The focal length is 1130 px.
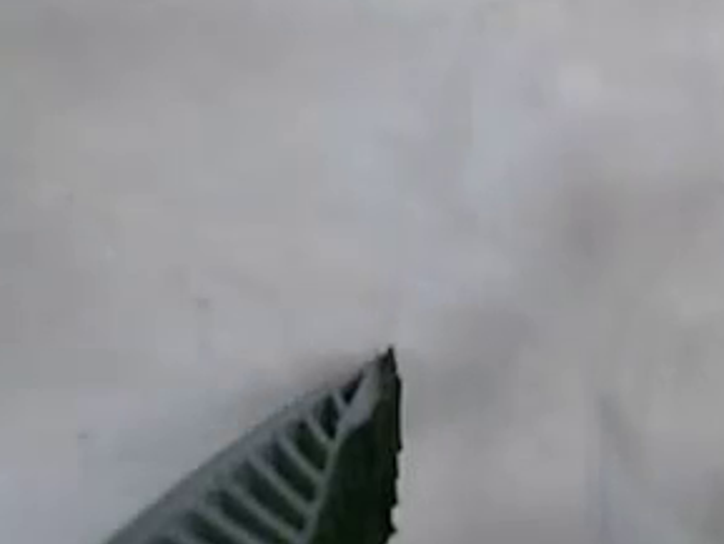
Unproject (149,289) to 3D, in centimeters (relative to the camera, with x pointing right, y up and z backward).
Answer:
(-2.4, -0.2, -13.3)

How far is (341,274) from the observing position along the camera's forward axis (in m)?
0.130

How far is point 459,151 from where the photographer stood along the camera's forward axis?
0.122 metres

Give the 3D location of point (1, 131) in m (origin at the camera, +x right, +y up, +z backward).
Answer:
(-0.038, 0.015, -0.125)

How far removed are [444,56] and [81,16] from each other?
37 mm

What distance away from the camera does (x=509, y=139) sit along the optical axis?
0.121 meters

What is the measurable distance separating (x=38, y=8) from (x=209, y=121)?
0.020m

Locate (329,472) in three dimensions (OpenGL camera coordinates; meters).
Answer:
(-0.003, -0.018, -0.106)

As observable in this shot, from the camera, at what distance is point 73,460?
145mm

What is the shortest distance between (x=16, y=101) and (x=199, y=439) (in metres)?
0.046

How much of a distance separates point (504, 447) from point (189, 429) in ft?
0.124

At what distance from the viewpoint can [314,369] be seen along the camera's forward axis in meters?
0.136

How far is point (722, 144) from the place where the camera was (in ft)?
0.390

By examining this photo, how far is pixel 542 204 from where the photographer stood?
12.4 centimetres

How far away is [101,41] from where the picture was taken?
11.9 centimetres

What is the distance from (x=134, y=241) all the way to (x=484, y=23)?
1.83 inches

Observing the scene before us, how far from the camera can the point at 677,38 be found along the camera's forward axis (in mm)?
114

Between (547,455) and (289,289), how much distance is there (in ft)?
0.123
